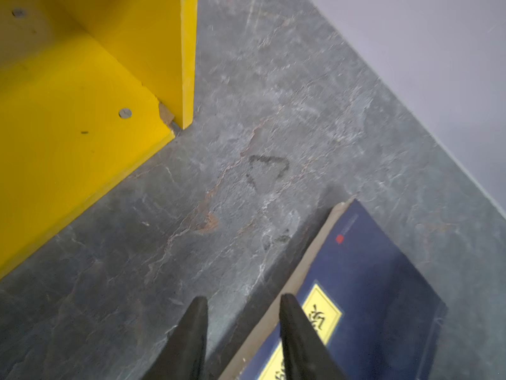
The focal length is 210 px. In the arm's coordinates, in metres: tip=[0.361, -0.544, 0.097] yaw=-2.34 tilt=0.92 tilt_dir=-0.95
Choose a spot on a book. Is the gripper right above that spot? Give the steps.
Book: pixel (374, 310)
Going straight down, the gripper lands at: (216, 303)
Gap right in the picture ≈ 0.125 m
Gap up in the picture ≈ -0.007 m
Picture right, in the arm's axes = (cos(yaw), sin(yaw)) = (cos(-2.34), sin(-2.34)) = (-0.696, -0.718)
Picture up, in the arm's axes = (-sin(yaw), cos(yaw)) = (0.718, -0.696)
Move = gap right * picture right + gap up * picture up = 0.125 * (-0.696, -0.718) + (-0.007) * (0.718, -0.696) = (-0.092, -0.085) m
New position = tip + move = (0.361, -0.544) + (-0.092, -0.085) = (0.269, -0.629) m
Length of the move = sqrt((-0.092)^2 + (-0.085)^2) = 0.125 m
Lined up (within 0.02 m)? 0.125 >= 0.02, so no
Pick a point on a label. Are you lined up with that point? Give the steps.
Label: pixel (324, 314)
Going straight down, the gripper lands at: (216, 303)
Gap right in the picture ≈ 0.078 m
Gap up in the picture ≈ -0.008 m
Picture right, in the arm's axes = (cos(yaw), sin(yaw)) = (cos(-2.34), sin(-2.34)) = (-0.696, -0.718)
Picture up, in the arm's axes = (-sin(yaw), cos(yaw)) = (0.718, -0.696)
Move = gap right * picture right + gap up * picture up = 0.078 * (-0.696, -0.718) + (-0.008) * (0.718, -0.696) = (-0.060, -0.050) m
New position = tip + move = (0.361, -0.544) + (-0.060, -0.050) = (0.301, -0.594) m
Length of the move = sqrt((-0.060)^2 + (-0.050)^2) = 0.078 m
Lined up (within 0.02 m)? 0.078 >= 0.02, so no
